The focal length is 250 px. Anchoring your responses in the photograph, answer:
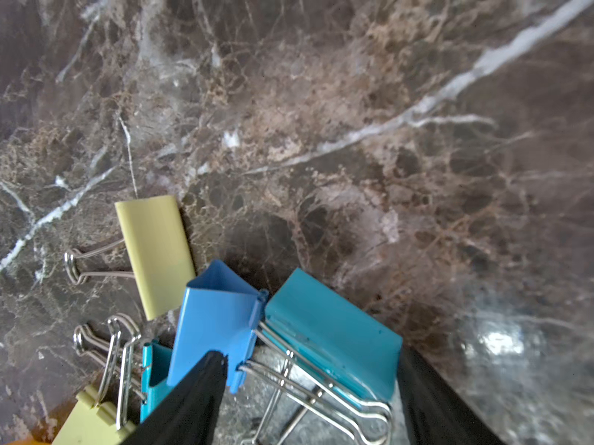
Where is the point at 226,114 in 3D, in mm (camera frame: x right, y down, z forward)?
(-31, -45, 112)

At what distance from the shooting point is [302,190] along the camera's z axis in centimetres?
10.5

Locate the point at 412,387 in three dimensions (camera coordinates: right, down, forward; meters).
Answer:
(0.038, 0.051, 0.080)

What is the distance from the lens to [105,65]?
133mm

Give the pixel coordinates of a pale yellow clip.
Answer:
[154,253]

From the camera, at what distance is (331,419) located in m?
0.115

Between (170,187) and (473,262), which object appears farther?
(170,187)

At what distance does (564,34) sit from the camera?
0.070 meters

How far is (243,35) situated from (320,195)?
0.228ft

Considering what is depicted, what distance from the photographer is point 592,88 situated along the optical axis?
69 millimetres

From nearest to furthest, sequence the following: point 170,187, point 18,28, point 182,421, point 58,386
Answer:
point 182,421
point 170,187
point 18,28
point 58,386

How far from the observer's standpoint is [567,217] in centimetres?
7.5

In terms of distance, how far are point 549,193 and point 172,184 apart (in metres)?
0.153

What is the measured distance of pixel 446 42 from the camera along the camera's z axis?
8.0 centimetres

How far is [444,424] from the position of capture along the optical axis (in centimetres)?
6.2

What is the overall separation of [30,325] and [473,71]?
0.306m

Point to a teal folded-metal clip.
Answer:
(334,331)

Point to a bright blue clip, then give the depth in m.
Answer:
[215,319], 0.104 m

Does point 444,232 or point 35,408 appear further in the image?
point 35,408

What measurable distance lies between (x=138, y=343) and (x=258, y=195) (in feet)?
0.398
